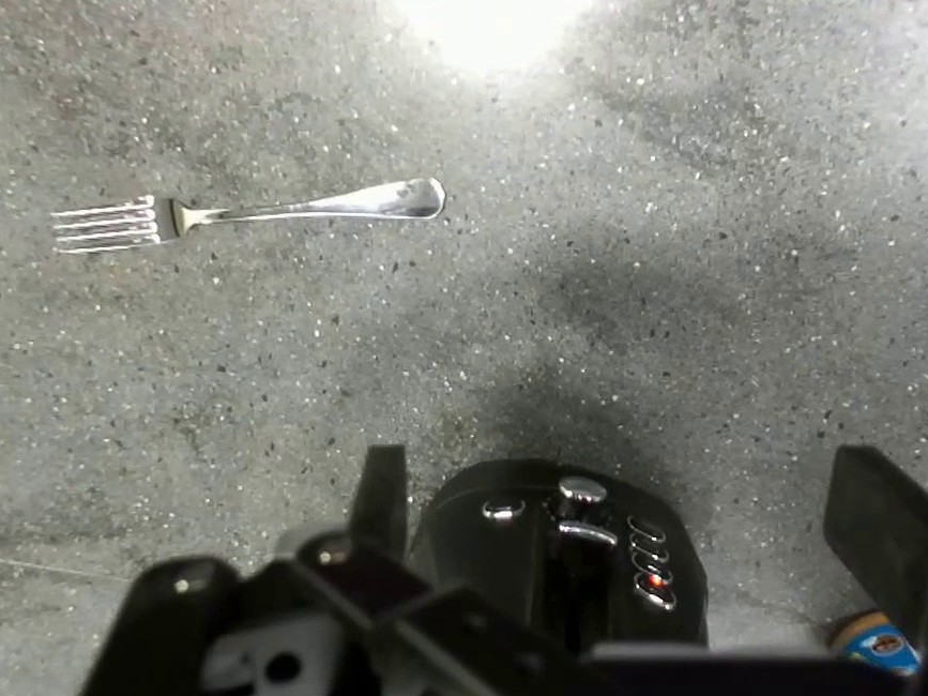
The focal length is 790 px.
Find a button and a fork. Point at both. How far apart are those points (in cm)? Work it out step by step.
Button: pixel (639, 523), depth ≈ 39.6 cm
Fork: pixel (149, 221), depth ≈ 40.7 cm
Gap in the image plane ≈ 29.5 cm
Depth gap = 40.7 - 39.6 = 1.1 cm
Straight-line distance = √(gap in the image plane² + depth gap²) = √(29.5² + 1.1²) = 29.5 cm
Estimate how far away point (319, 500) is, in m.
0.454
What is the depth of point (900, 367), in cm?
40.1
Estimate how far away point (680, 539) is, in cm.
41.2
